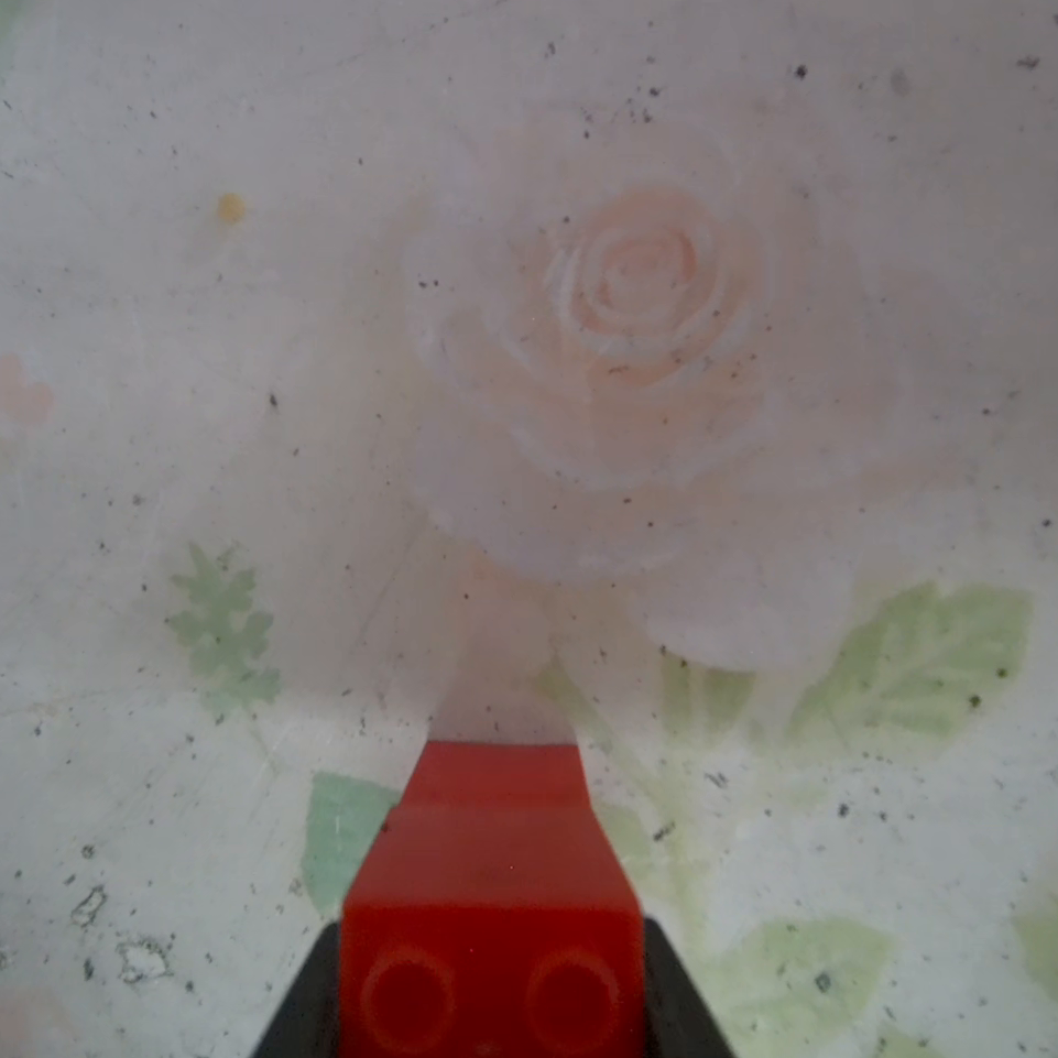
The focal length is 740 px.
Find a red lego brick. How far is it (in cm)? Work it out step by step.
Pixel: (492, 920)
Endpoints: (341, 951), (641, 951)
Size in the image = 641 - 341 = 300 px
True size ≈ 3.1 cm
Distance = focal length · true size / size in the image = 740 · 3.1 / 300 = 7.6 cm
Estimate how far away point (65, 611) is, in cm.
16.1
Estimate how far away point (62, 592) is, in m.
0.161
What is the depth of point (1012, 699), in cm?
15.0
